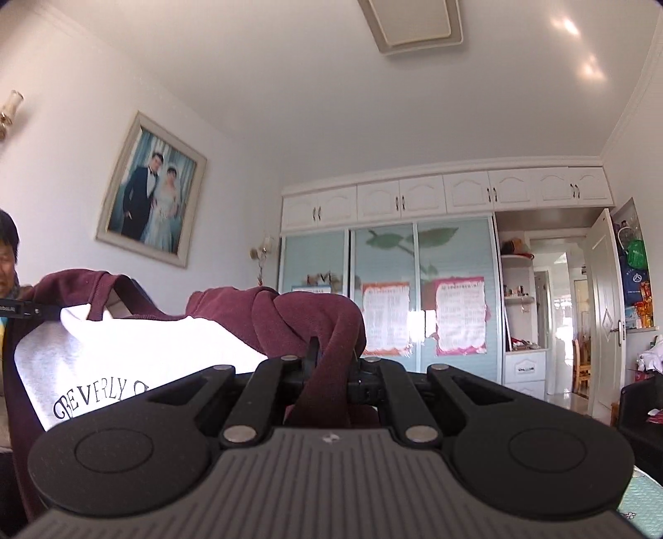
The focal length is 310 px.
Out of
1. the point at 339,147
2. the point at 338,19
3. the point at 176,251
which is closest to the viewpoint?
the point at 338,19

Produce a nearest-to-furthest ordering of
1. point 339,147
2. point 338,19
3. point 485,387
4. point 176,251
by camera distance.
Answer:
point 485,387 → point 338,19 → point 176,251 → point 339,147

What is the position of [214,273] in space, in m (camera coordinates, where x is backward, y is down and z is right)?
(-2.332, 0.064, -0.946)

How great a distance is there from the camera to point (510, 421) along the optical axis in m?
0.051

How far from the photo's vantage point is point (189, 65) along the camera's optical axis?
1649 mm

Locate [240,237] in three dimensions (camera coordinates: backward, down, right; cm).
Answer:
(-263.4, -24.8, -80.8)

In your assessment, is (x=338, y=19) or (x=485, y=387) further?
(x=338, y=19)

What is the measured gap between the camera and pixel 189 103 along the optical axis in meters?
1.994

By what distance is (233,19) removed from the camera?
4.412 ft

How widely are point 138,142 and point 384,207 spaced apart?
2.227 m

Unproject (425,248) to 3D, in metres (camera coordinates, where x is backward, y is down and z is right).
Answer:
(-2.665, -0.156, 0.871)

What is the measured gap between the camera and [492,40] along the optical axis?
4.380ft

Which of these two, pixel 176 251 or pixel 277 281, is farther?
pixel 277 281

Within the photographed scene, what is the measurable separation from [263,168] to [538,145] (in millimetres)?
2755

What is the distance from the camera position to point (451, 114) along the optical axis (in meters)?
2.106

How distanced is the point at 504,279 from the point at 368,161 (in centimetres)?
171.6

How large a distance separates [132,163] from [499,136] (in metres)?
2.924

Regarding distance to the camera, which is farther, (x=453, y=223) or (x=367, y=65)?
(x=453, y=223)

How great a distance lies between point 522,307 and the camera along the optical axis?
2.392 metres

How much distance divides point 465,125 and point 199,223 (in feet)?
7.745

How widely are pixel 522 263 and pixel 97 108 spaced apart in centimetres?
370.0

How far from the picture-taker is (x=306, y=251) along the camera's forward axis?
3.095 m

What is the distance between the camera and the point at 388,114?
2.207 meters
